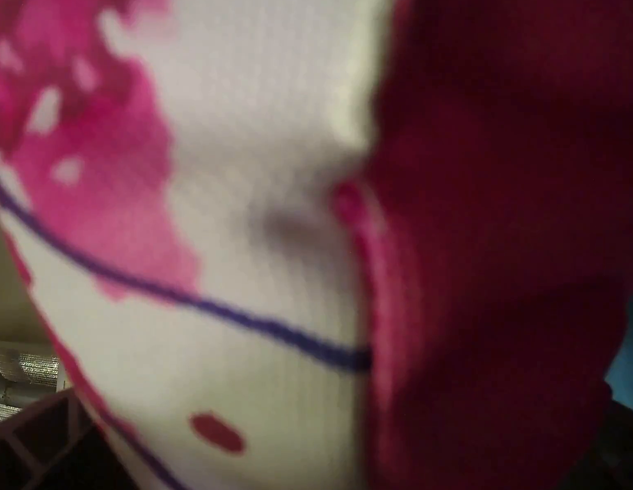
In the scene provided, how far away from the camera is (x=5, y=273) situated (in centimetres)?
209.1

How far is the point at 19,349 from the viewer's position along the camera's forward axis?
5.266ft

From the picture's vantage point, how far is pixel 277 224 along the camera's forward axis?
38mm

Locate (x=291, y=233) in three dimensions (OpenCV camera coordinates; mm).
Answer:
(-2, -1, 38)

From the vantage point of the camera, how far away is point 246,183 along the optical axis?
0.121 ft

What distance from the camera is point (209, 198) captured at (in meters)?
0.038

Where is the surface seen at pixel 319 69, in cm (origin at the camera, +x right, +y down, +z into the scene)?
(0.0, -1.5, 3.3)

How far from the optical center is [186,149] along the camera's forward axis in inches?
1.48

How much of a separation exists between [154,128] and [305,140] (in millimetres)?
15

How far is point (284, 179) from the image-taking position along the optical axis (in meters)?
0.037

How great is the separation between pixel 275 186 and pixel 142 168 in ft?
0.046

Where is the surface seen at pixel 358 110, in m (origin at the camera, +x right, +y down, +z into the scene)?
(0.004, -0.012, 0.034)

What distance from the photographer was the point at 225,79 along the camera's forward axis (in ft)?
0.115

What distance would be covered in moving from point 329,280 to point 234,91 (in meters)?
0.019

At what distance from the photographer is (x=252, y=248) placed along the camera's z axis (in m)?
0.038

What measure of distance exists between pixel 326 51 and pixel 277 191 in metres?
0.013
